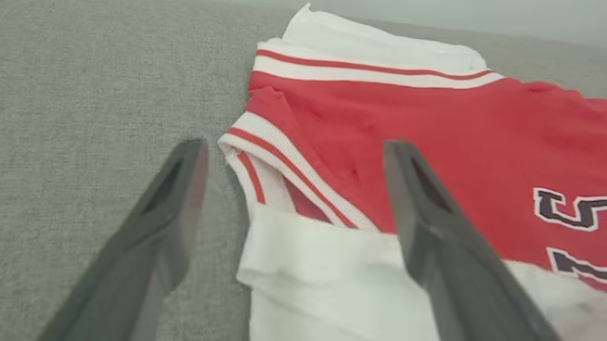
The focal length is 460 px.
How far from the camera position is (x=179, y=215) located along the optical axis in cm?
8.6

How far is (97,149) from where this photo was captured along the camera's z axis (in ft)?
0.589

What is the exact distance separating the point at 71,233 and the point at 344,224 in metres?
0.099

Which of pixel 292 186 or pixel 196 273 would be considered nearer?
pixel 196 273

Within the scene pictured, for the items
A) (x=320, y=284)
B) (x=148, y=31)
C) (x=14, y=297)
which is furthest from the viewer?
(x=148, y=31)

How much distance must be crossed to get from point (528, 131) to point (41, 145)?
9.80 inches

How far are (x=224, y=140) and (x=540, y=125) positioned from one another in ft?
0.604

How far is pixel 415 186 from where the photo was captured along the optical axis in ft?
0.303

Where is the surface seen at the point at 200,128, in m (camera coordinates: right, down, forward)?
(-0.048, -0.020, 0.204)

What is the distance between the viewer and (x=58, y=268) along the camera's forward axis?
0.143 meters

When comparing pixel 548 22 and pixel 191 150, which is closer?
pixel 191 150

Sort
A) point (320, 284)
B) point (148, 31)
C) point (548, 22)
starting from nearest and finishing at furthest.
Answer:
point (320, 284)
point (148, 31)
point (548, 22)

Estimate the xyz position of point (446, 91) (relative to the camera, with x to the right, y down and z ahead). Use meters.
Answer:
(0.084, -0.047, 0.265)

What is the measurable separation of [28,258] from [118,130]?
0.220 ft

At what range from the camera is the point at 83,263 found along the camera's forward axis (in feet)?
0.482

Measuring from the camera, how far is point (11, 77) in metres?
0.196

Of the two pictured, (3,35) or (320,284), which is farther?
(3,35)

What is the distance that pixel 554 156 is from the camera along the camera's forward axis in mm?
253

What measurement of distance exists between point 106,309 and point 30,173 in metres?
0.122

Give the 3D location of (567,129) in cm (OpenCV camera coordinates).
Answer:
(15.2, -2.4, 26.2)

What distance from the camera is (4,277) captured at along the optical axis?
137 mm

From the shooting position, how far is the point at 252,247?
6.44 inches

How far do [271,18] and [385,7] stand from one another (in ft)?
0.811
